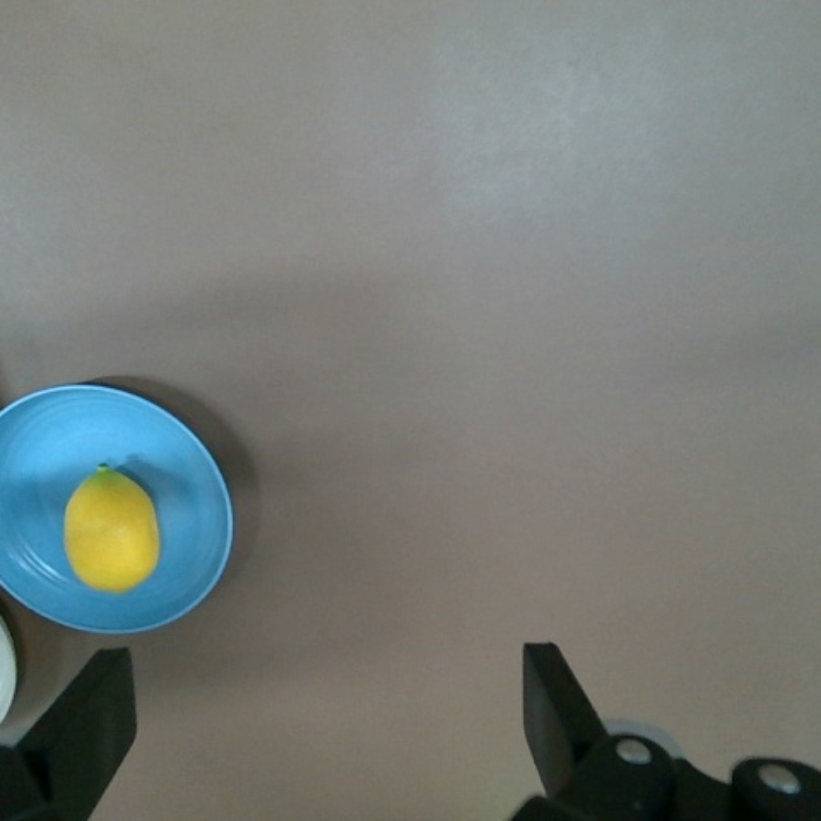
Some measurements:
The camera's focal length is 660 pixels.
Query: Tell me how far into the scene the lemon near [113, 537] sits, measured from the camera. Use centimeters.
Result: 44 cm.
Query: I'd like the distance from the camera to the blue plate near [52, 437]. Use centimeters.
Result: 48 cm.
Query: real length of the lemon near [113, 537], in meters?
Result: 0.08 m.
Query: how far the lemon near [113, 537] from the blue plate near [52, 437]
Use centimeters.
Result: 10 cm.
